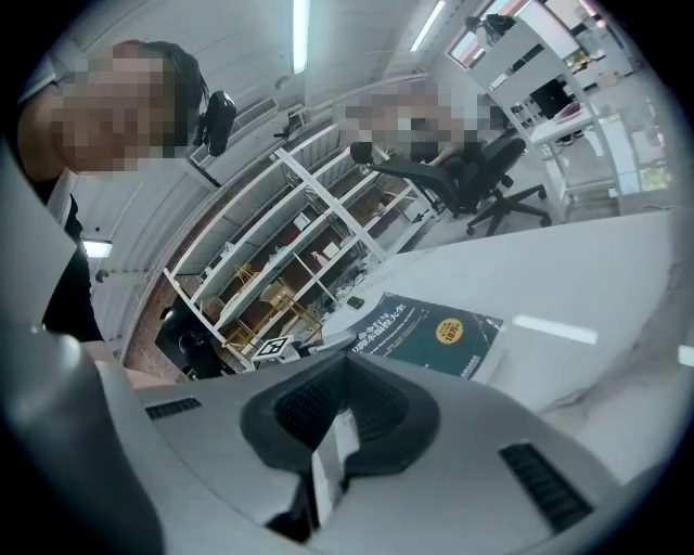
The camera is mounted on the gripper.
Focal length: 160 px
what is distance between the point at (384,155) and the point at (315,312)
(Unit: metres) Round it. Number only. -> 2.2
Tell me the distance between the camera and the point at (281,132). (Unit: metres) Round it. Number only. -> 1.9
What depth would a depth sensor at the camera report for the point at (336,164), in metres? Round it. Number only. -> 1.7
Which is nearer to us in this shot, the point at (384,155) or the point at (460,188)? -> point at (460,188)
For this image, determine the depth of the point at (315,312). (Unit: metres) Round it. Number only. -> 2.1
Tell me the distance from the viewpoint to the point at (281,285). (Unit: metres) Round it. Number only. -> 1.6
How much distance separates the camera from the point at (249,268), in metres? Round it. Number only. -> 1.7
